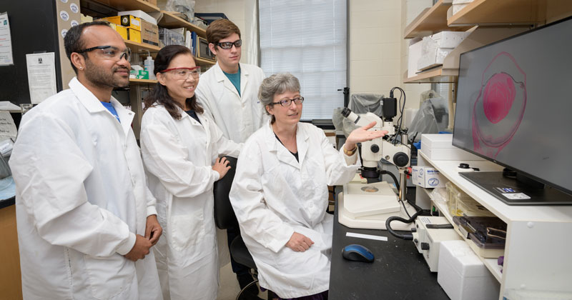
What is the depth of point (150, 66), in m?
2.680
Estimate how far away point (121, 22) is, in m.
2.385
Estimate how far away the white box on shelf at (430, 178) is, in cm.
135.1
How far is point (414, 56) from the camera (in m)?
1.729
